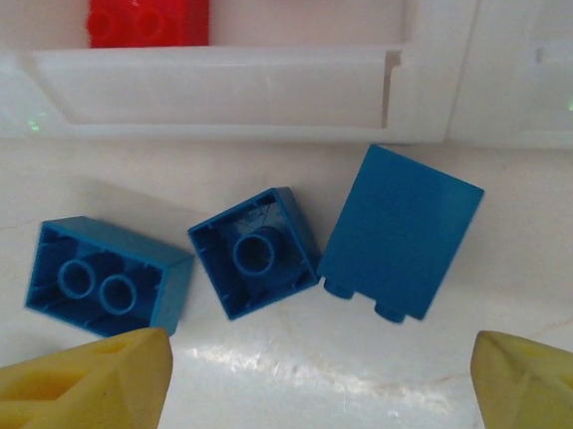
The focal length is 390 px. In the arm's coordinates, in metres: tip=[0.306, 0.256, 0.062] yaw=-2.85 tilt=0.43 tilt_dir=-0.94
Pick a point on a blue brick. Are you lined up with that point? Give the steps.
Blue brick: pixel (257, 252)
Spot straight below the gripper: (341, 297)
Gap right in the image: about -0.026 m
Gap up in the image: about 0.018 m
Image right, in the arm's axes = (cos(yaw), sin(yaw)) = (cos(-2.85), sin(-2.85)) = (-0.958, -0.287)
Image up, in the arm's axes = (-sin(yaw), cos(yaw)) = (0.287, -0.958)
Move = gap right * image right + gap up * image up = -0.026 * (-0.958, -0.287) + 0.018 * (0.287, -0.958) = (0.030, -0.010) m
Goal = tip + move = (0.306, 0.256) + (0.030, -0.010) = (0.336, 0.246) m
Distance to move = sqrt(0.030^2 + (-0.010)^2) = 0.032 m
Lined up (within 0.02 m)? 0.032 >= 0.02, so no
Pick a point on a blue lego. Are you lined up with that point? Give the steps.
Blue lego: pixel (105, 279)
Spot straight below the gripper: (341, 297)
Gap right in the image: about -0.077 m
Gap up in the image: about 0.007 m
Image right, in the arm's axes = (cos(yaw), sin(yaw)) = (cos(-2.85), sin(-2.85)) = (-0.958, -0.287)
Image up, in the arm's axes = (-sin(yaw), cos(yaw)) = (0.287, -0.958)
Move = gap right * image right + gap up * image up = -0.077 * (-0.958, -0.287) + 0.007 * (0.287, -0.958) = (0.076, 0.015) m
Goal = tip + move = (0.306, 0.256) + (0.076, 0.015) = (0.382, 0.271) m
Distance to move = sqrt(0.076^2 + 0.015^2) = 0.077 m
Lined up (within 0.02 m)? 0.077 >= 0.02, so no
